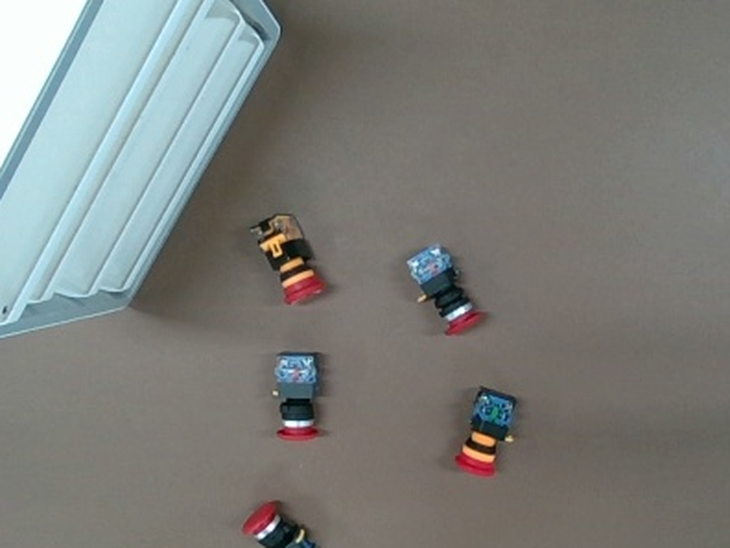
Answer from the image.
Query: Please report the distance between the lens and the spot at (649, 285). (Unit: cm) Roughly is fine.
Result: 64
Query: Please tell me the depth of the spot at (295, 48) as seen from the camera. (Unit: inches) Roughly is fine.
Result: 26
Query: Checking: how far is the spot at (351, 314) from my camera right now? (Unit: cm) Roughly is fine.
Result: 66
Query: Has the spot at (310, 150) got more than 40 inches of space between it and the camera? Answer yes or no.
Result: no
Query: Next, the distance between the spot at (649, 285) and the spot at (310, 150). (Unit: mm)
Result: 331
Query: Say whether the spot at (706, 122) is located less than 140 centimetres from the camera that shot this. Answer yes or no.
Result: yes
